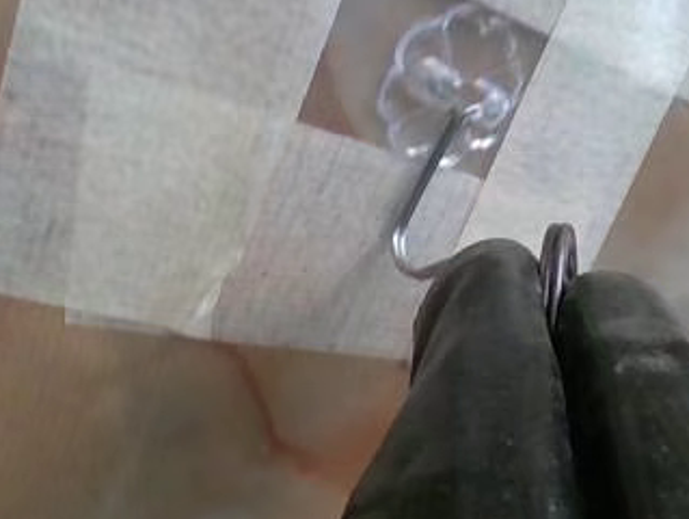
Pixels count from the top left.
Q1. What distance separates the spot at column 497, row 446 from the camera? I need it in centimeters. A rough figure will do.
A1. About 6 cm.

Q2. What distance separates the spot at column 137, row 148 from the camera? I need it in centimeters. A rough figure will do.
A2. About 11 cm.

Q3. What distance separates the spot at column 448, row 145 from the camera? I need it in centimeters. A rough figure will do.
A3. About 13 cm.

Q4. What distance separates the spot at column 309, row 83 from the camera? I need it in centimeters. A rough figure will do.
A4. About 11 cm.

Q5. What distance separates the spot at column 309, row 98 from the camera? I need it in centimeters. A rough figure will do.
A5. About 11 cm.

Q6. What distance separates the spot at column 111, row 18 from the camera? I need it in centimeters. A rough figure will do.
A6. About 10 cm.

